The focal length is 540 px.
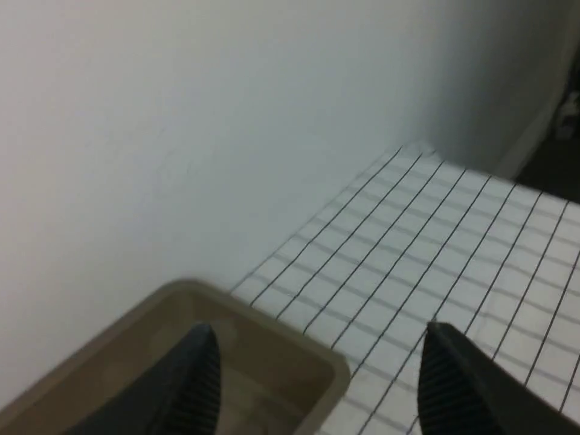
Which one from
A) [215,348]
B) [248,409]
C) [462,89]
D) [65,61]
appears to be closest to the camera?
[215,348]

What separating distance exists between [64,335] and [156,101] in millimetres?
226

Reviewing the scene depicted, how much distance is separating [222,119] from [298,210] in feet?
0.73

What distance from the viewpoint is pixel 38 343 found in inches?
18.99

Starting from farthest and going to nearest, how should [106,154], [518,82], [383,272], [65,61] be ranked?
[518,82]
[383,272]
[106,154]
[65,61]

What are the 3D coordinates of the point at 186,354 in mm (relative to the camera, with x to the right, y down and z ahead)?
(-18, 25, 98)

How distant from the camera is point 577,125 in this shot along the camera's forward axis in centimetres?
217.6

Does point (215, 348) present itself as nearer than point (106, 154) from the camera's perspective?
Yes

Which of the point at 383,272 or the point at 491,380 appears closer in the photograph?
the point at 491,380

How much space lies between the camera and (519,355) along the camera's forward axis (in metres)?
0.60

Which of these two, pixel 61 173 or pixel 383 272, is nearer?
pixel 61 173

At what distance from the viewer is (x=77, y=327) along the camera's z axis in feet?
1.67

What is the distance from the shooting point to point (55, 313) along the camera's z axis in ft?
1.58

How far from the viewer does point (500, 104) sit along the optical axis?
130.1cm

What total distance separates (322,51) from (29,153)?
1.165 feet

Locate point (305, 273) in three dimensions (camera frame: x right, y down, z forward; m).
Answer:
(0.020, 0.073, 0.700)

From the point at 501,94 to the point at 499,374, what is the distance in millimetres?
1314

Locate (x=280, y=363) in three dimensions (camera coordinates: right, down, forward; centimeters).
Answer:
(-1.0, 15.0, 56.1)

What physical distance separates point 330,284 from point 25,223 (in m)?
0.37

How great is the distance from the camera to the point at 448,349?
0.325 feet

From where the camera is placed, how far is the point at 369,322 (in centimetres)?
63.5

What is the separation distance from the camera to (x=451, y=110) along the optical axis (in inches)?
41.48

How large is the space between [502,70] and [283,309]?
0.86 metres
